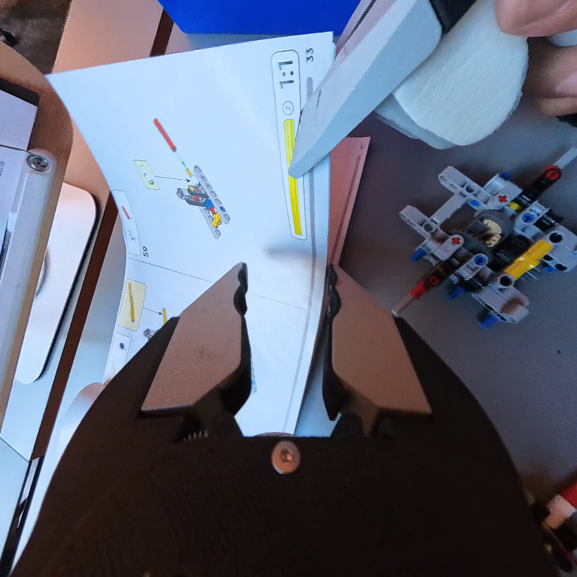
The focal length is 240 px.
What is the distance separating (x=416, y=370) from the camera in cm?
7.2

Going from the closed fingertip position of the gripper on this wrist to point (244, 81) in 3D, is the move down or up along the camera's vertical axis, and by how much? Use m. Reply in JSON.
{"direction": "up", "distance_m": 0.067}

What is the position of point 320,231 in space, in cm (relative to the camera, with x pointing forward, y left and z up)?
(13.5, -1.8, 3.2)

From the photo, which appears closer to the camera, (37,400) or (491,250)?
(491,250)

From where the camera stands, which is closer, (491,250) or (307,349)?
(491,250)

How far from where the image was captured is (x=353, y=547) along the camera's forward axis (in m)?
0.04

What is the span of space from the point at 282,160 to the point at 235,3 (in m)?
0.19

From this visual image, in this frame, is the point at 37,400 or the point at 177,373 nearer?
the point at 177,373

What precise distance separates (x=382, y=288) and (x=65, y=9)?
2475 millimetres

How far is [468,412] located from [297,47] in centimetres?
12.7

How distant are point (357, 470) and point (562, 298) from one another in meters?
0.18

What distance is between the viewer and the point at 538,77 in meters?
0.10

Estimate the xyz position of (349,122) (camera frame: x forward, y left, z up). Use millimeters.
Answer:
(88, -22, 60)

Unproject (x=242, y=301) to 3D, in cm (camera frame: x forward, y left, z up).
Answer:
(11.1, 2.1, -0.6)

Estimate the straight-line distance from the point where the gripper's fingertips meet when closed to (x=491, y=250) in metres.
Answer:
0.12

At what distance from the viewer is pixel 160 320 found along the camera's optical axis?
0.22m

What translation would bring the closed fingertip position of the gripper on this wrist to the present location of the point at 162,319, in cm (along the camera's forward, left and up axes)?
(6.7, 11.4, -4.3)

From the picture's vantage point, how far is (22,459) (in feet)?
0.88

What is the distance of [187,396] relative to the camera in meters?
0.07

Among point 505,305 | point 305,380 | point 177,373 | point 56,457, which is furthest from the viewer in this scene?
point 56,457

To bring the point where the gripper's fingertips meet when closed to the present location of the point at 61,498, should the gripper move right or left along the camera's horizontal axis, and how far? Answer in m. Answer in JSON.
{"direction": "left", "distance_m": 0.044}

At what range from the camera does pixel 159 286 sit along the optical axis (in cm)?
22.3

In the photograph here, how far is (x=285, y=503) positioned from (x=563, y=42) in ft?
0.57

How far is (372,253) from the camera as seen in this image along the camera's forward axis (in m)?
0.18

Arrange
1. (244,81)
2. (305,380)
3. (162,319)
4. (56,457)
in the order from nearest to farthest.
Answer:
(244,81)
(305,380)
(162,319)
(56,457)

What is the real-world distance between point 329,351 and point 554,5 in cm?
10.9

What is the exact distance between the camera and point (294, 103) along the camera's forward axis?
0.10 meters
